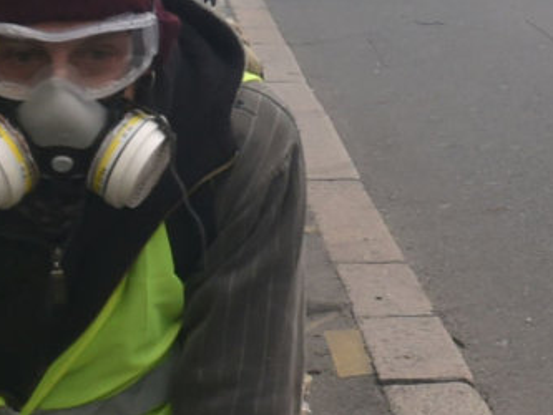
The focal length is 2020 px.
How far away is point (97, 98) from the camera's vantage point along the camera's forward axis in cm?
248

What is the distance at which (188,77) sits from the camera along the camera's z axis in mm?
2539

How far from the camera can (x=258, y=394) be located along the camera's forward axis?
257 cm

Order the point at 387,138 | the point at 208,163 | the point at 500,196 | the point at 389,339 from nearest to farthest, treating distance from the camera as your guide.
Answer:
the point at 208,163 → the point at 389,339 → the point at 500,196 → the point at 387,138

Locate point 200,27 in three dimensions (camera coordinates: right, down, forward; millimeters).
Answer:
(-99, -234, 2617)

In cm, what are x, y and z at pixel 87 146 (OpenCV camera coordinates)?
(-23, -7, 243)

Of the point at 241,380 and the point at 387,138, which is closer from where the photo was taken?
the point at 241,380

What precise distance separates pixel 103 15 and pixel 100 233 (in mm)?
266

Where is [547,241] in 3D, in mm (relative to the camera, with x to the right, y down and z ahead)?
(970, 120, 7362)

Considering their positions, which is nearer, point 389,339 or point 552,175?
point 389,339

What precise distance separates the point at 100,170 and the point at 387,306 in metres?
4.14

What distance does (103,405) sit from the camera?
8.42 feet

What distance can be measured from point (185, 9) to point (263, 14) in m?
12.0

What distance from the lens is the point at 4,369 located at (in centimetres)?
256

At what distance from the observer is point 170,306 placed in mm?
2559

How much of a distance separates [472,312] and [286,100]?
4089mm

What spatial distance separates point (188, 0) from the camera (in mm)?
2647

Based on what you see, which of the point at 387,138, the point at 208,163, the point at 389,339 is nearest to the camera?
the point at 208,163

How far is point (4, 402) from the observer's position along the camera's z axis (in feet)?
8.41

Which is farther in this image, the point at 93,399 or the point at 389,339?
the point at 389,339

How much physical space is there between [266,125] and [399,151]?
671 cm

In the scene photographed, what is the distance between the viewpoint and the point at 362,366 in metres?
5.82

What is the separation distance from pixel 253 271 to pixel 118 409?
25cm
